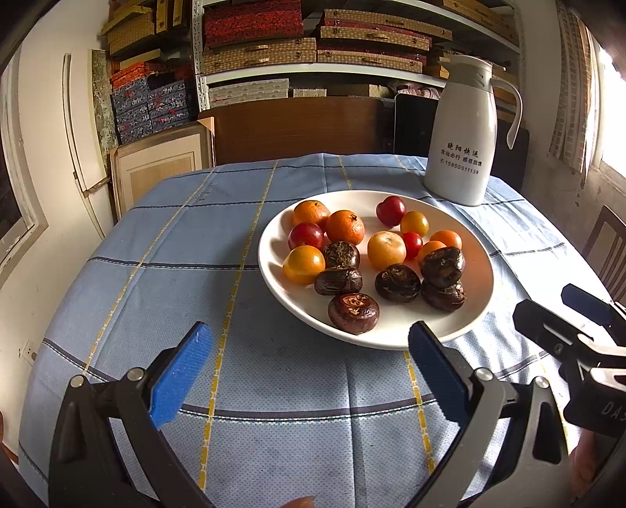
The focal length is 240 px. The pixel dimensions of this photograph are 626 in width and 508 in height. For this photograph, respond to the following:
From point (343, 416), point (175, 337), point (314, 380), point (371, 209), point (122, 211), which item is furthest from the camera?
point (122, 211)

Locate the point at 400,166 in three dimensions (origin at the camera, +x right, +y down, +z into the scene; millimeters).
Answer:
(224, -224, 533)

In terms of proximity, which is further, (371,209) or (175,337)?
(371,209)

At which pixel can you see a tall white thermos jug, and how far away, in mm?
(464, 132), 321 mm

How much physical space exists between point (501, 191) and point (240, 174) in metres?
0.630

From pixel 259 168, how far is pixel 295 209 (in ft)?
1.010

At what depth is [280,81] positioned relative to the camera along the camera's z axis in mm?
921

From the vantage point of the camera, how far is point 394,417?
138 mm

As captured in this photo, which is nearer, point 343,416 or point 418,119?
point 343,416

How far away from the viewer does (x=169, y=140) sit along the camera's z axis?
0.932m

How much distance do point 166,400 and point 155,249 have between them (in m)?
0.298

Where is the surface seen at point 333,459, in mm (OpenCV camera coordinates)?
(16, 135, 118)

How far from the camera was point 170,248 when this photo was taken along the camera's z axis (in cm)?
30.0

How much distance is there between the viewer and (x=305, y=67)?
85.2 cm

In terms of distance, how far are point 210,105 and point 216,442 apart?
1.281 m

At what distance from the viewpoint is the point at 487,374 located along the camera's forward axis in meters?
0.060

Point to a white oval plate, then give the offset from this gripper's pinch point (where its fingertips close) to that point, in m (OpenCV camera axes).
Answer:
[479, 249], offset (0.200, -0.043, 0.100)

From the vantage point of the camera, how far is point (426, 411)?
13.8 centimetres

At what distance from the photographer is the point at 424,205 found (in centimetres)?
31.3
